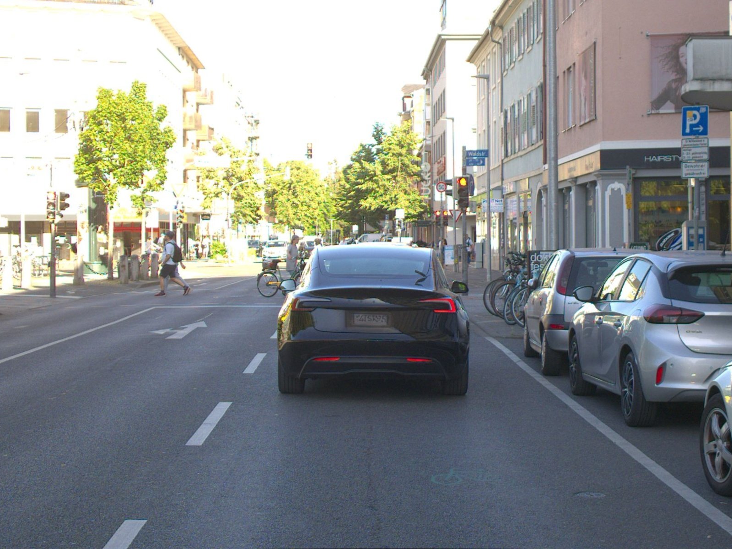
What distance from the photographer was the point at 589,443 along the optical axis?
11.9 meters

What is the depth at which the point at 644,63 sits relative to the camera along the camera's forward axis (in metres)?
42.0

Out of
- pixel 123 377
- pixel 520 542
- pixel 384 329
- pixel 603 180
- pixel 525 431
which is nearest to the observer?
pixel 520 542

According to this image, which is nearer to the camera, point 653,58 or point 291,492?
point 291,492

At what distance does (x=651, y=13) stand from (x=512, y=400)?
2891cm

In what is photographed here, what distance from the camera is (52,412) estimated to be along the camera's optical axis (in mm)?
13533

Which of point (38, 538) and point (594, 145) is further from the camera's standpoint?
point (594, 145)

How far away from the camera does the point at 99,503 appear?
9.06m

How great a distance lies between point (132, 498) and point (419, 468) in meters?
2.23

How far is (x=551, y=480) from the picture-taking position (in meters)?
10.1

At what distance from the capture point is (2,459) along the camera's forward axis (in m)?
10.8

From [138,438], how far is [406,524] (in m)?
3.92

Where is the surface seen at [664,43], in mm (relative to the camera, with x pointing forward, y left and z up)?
(41780, -7983, 6134)

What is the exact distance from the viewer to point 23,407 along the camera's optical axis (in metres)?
14.1

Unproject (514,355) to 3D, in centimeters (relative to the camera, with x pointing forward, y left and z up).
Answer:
(2023, -191, -103)

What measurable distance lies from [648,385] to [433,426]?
5.92 ft

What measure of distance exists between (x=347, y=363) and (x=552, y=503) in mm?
5155

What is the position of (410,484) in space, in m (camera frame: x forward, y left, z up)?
(9.89, -0.28, -1.32)

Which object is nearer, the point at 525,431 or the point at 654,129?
the point at 525,431

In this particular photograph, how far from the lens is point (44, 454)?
36.3ft

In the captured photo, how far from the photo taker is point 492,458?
1111 cm

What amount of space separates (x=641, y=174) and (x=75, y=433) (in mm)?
29512

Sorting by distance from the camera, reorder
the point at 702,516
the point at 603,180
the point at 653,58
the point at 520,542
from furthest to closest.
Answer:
the point at 603,180 > the point at 653,58 > the point at 702,516 > the point at 520,542
